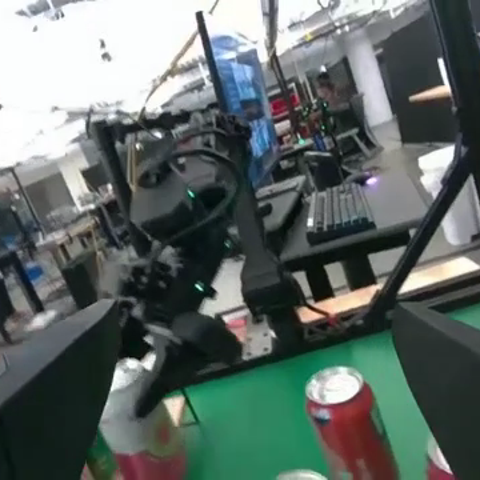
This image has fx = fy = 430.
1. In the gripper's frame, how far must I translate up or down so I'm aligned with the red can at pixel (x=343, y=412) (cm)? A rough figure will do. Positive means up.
-22
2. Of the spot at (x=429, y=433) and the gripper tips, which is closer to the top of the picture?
The gripper tips.
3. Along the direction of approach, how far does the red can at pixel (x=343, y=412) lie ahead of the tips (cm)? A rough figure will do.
21
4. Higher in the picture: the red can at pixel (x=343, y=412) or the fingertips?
The fingertips.
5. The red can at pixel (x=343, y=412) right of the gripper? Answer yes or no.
Yes.
